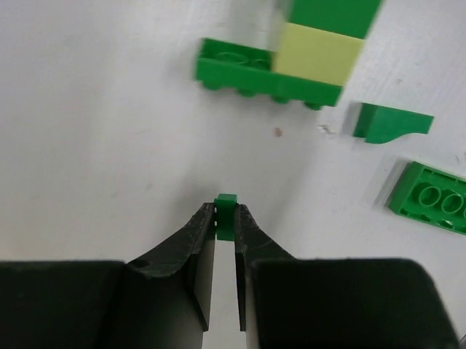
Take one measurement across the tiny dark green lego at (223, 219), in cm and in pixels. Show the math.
Actual size ~ 2.4 cm
Opposite edges: (222, 240), (226, 194)
Size in pixels = sqrt((226 - 222)**2 + (240 - 194)**2) = 46 px
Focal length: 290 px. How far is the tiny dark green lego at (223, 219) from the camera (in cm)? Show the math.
Depth = focal length * actual size / size in pixels = 290 * 2.4 / 46 = 15.1 cm
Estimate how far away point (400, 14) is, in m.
0.137
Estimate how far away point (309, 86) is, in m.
0.117
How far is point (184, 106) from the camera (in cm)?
14.7
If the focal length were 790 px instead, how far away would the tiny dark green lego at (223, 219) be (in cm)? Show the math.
Depth = focal length * actual size / size in pixels = 790 * 2.4 / 46 = 41.2 cm
